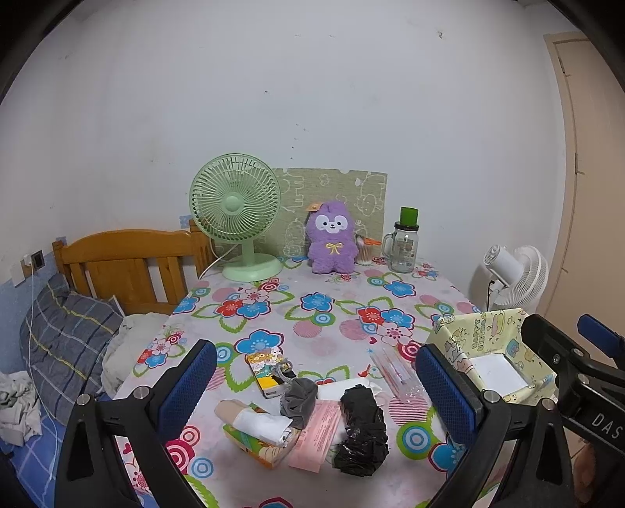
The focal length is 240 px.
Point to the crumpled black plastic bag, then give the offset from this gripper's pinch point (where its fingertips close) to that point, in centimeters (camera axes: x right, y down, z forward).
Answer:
(361, 427), offset (4.5, 11.7, 6.8)

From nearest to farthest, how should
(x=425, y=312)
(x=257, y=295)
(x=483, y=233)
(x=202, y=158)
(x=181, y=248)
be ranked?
1. (x=425, y=312)
2. (x=257, y=295)
3. (x=202, y=158)
4. (x=181, y=248)
5. (x=483, y=233)

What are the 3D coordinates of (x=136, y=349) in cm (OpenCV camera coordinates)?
(-43.1, 18.3, 44.3)

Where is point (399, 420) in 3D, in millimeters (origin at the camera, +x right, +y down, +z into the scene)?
(107, 188, 253)

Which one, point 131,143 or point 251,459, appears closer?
point 251,459

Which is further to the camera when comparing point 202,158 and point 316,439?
point 202,158

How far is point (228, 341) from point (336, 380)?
20.0 cm

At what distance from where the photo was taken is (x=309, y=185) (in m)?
0.711

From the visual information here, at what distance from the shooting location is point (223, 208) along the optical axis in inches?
19.41

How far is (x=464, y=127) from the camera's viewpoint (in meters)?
0.628

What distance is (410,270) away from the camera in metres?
0.678

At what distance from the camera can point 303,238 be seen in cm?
77.6

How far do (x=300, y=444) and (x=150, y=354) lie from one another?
0.306 metres

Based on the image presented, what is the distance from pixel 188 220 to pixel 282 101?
492 mm

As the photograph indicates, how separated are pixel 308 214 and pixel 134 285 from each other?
737 mm

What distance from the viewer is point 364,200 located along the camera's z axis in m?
0.737

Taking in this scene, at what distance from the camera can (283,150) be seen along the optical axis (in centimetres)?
66.1

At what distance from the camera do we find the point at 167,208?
69.6 centimetres
